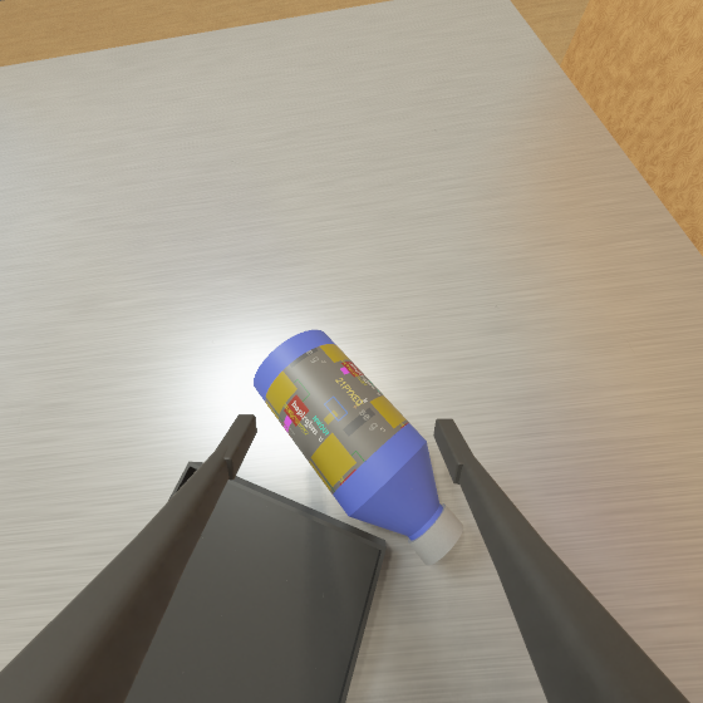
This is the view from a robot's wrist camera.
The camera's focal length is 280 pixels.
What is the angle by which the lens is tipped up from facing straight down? 24 degrees.
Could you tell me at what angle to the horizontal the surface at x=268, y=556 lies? 0 degrees.
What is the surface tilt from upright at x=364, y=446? 90 degrees.
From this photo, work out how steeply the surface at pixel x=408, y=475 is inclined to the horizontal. 37 degrees.
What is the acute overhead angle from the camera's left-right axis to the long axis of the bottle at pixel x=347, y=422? 49 degrees.
